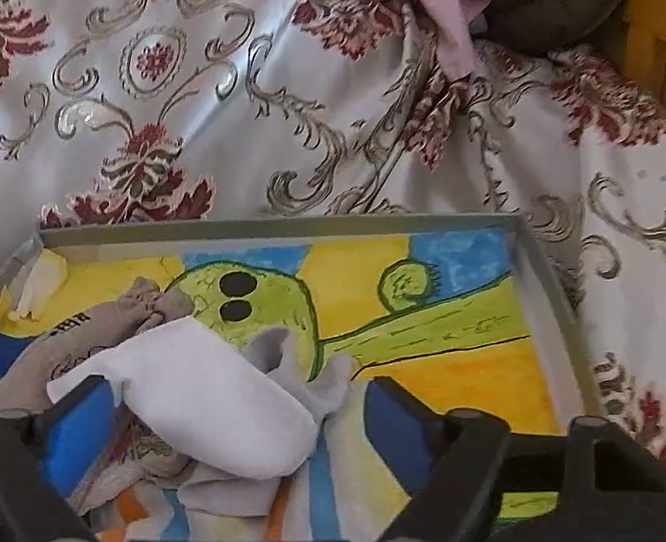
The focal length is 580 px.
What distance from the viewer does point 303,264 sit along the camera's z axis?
0.37 metres

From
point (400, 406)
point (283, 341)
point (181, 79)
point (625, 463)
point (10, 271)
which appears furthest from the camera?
point (181, 79)

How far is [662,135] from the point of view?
1.109 ft

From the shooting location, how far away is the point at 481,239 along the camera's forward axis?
36.8 centimetres

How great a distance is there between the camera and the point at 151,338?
0.23 m

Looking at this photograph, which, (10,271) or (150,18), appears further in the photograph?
(150,18)

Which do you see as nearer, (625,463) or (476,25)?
(625,463)

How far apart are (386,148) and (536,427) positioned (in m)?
0.27

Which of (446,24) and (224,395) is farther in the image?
(446,24)

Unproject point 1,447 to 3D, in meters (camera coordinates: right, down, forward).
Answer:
(-0.049, 0.028, 0.074)

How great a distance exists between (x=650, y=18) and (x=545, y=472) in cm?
52.5

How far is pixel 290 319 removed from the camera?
34.3 centimetres

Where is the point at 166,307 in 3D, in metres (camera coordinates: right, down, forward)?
(-0.085, 0.019, 0.288)

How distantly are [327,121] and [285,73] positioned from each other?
5.7 centimetres

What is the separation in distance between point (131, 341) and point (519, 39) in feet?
1.65

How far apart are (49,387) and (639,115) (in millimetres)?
408

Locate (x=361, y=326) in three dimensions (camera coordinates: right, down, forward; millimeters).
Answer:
(17, 32, 336)

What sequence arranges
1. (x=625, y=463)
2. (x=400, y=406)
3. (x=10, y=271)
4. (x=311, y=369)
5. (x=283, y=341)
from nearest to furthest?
(x=625, y=463)
(x=400, y=406)
(x=283, y=341)
(x=311, y=369)
(x=10, y=271)

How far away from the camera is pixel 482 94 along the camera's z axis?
0.51m

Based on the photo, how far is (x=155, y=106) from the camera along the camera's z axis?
43.1 cm

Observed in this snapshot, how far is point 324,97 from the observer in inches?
17.88

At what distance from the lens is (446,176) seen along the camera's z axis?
1.532ft

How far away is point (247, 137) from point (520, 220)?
0.704ft
